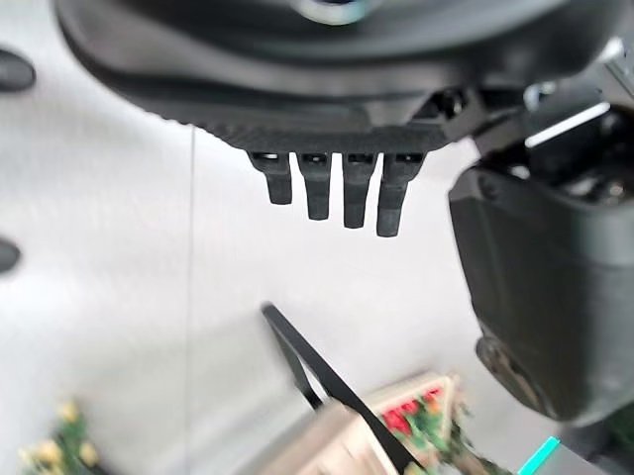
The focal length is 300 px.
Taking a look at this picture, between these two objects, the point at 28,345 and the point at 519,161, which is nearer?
the point at 519,161

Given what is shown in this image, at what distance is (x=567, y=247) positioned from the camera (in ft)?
0.213

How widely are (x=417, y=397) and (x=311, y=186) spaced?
1.138 metres

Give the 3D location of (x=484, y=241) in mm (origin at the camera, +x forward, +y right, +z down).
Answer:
(82, 41, -1)

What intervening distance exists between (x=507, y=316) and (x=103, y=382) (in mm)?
707

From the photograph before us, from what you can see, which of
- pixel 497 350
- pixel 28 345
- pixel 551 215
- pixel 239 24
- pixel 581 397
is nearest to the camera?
pixel 239 24

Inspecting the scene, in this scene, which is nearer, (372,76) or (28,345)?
(372,76)

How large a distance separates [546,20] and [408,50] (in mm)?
18

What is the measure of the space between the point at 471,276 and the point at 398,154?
54mm

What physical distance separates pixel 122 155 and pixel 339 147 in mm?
538

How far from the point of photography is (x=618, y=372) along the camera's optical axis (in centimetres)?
8.4

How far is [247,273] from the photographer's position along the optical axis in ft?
2.152

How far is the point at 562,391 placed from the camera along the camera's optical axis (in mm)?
94

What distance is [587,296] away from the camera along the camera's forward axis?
72mm

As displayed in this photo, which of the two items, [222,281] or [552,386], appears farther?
[222,281]

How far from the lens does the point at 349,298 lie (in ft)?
2.759

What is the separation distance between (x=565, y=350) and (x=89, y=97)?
611mm

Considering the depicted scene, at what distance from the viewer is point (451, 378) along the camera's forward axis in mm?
1265

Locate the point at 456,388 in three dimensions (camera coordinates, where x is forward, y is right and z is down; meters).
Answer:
(1.293, 0.528, 0.609)

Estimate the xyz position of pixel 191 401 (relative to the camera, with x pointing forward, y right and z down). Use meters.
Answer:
(0.663, -0.314, 0.342)

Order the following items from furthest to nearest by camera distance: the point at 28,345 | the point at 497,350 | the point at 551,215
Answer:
1. the point at 28,345
2. the point at 497,350
3. the point at 551,215

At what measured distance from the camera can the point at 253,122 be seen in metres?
0.059

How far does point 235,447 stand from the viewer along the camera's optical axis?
76.3 cm
